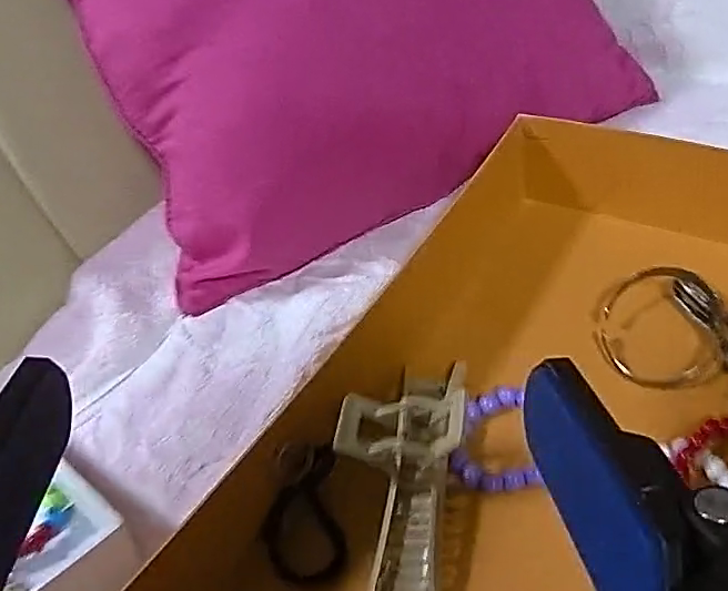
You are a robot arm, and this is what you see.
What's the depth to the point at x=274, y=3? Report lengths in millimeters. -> About 347mm from the camera.
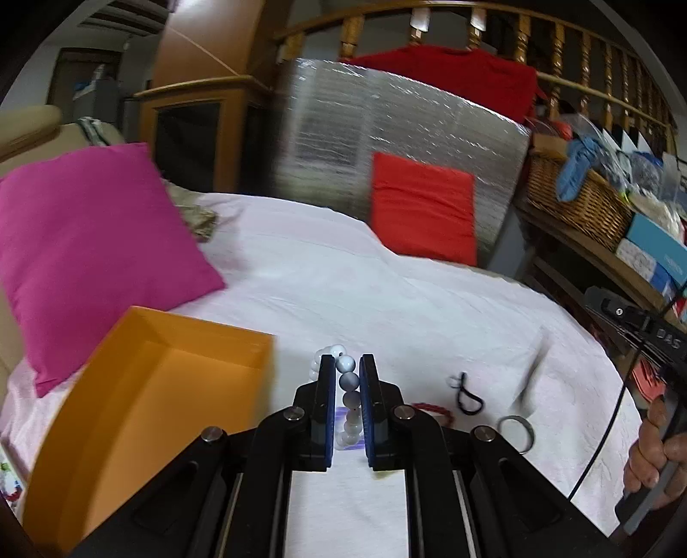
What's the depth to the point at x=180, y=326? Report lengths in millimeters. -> About 268mm from the camera.
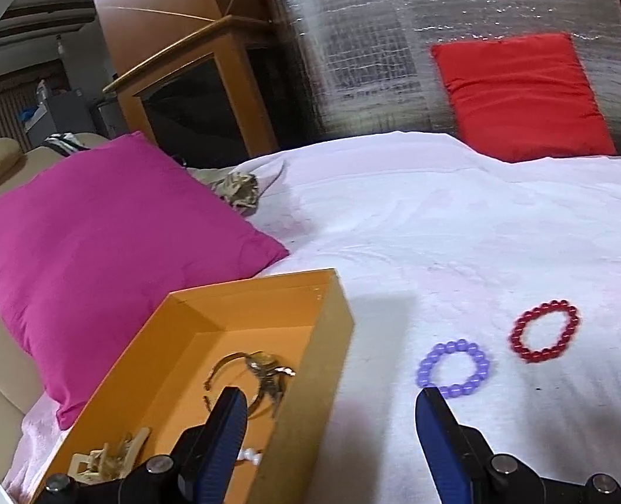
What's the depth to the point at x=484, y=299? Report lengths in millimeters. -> About 300mm from the camera.
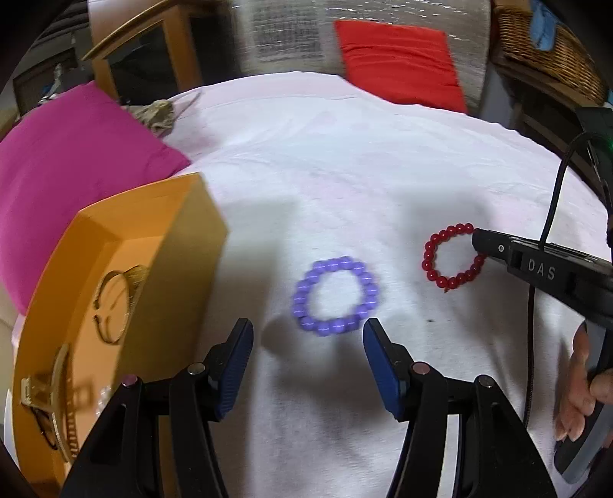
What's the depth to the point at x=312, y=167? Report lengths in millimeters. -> About 243mm from the camera.
